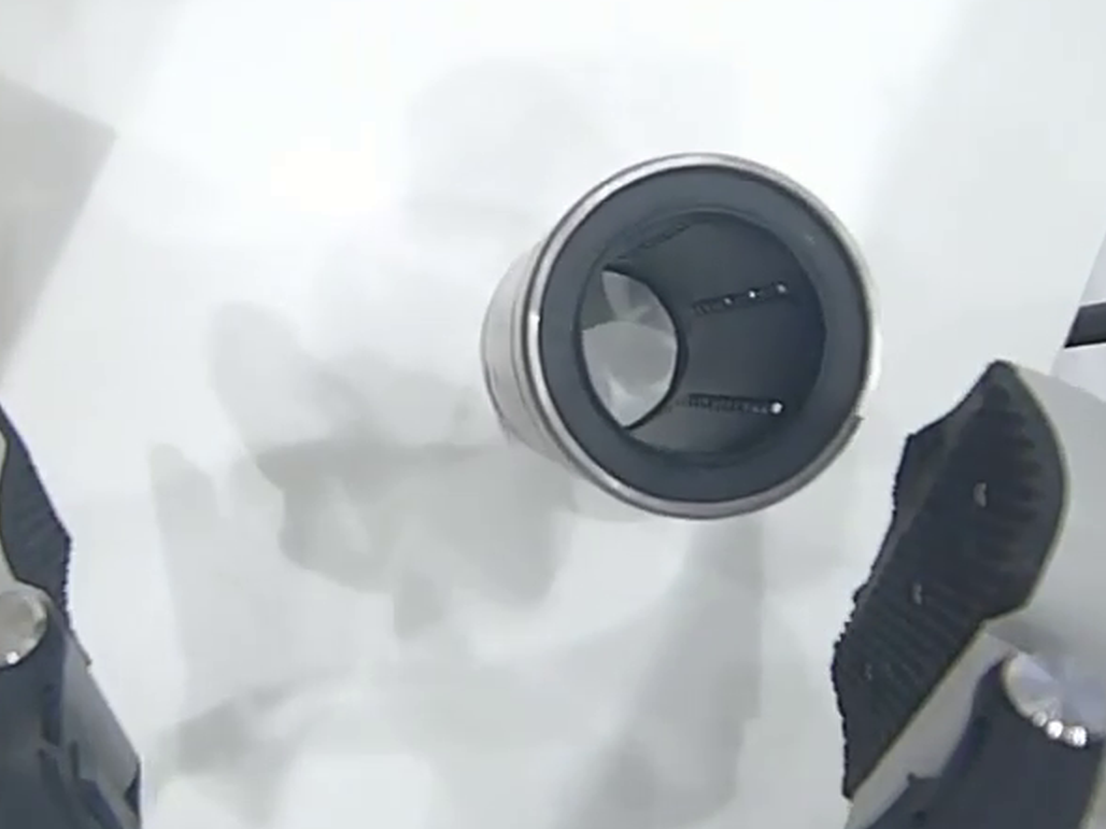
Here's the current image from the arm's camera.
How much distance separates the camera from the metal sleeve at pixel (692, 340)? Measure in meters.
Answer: 0.179 meters
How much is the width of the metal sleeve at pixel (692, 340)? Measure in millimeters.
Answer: 51 millimeters
